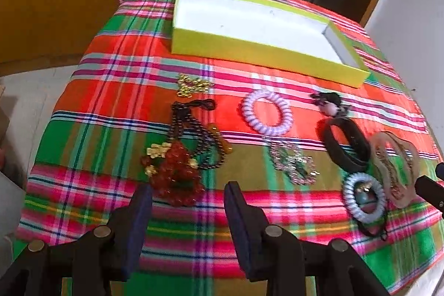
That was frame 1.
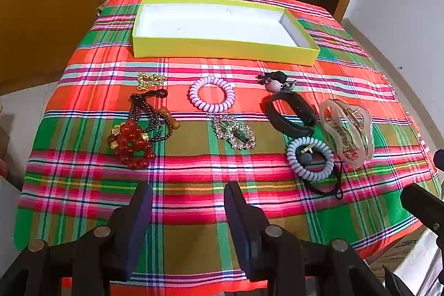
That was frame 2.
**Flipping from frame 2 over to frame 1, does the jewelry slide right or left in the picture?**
Right.

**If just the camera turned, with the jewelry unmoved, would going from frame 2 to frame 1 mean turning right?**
No.

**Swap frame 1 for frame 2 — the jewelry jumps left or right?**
Left.

